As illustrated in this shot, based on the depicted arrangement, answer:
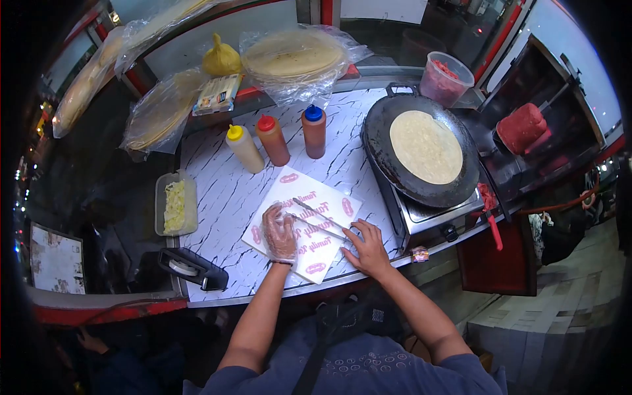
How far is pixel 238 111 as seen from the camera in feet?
2.094

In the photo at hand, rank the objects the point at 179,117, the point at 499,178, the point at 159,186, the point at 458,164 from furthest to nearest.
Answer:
the point at 499,178 > the point at 159,186 > the point at 458,164 > the point at 179,117

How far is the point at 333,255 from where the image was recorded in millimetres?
523

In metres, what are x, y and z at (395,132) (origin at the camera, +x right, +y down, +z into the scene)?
(0.178, -0.180, 0.460)

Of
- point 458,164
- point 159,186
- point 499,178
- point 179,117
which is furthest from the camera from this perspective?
point 499,178

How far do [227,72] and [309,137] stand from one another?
27.0 cm

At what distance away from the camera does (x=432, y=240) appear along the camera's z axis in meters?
0.477

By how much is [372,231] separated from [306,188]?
0.727 feet

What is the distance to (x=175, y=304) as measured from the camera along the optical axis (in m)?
0.424

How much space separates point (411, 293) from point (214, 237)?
1.851 ft

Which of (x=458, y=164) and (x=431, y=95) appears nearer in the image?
(x=458, y=164)

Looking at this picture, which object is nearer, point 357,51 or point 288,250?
point 357,51

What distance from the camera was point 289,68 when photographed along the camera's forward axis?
0.325 meters

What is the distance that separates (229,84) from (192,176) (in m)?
0.391

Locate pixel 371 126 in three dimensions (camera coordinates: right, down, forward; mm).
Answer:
(115, -188, 451)

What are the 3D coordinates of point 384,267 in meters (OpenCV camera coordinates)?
(0.148, 0.152, 0.465)

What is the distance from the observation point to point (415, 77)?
26.88 inches

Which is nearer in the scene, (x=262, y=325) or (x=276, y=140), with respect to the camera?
(x=262, y=325)

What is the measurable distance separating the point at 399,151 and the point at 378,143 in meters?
0.056

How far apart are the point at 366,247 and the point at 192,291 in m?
0.539

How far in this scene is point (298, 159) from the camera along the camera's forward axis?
0.603 meters

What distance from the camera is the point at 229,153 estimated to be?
24.07 inches

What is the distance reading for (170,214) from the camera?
52.2 cm
